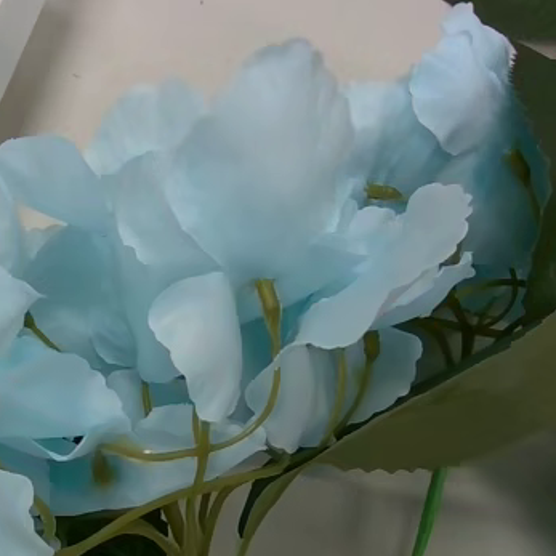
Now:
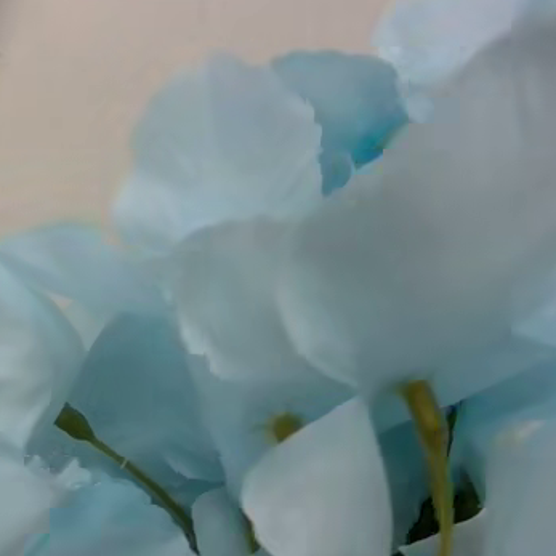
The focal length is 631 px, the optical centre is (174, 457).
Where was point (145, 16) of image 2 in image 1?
[188, 58]
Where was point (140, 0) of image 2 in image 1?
[184, 46]
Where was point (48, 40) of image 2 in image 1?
[117, 69]
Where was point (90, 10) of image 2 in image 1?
[148, 50]
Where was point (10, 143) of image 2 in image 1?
[87, 141]
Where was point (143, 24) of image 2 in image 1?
[186, 64]
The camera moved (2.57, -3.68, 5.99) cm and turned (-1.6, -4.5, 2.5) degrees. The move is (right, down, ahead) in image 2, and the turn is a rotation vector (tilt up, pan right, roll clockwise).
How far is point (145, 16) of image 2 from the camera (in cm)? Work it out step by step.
In image 1: (188, 58)
Lens distortion: too large to triangulate
Depth ~ 17.9 cm
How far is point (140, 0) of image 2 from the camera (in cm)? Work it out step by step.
In image 1: (184, 46)
Lens distortion: too large to triangulate
Depth ~ 18.0 cm
